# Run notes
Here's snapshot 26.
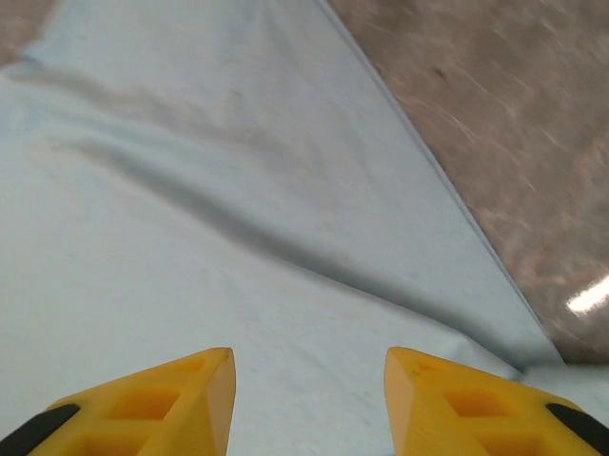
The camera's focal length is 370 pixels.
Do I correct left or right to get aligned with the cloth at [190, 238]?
left
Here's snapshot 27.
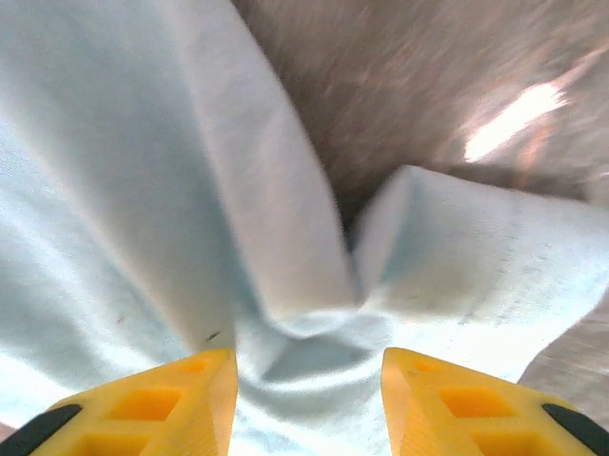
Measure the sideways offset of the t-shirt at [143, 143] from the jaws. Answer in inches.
1.5 to the left
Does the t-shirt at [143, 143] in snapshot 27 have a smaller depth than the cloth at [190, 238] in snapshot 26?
Yep
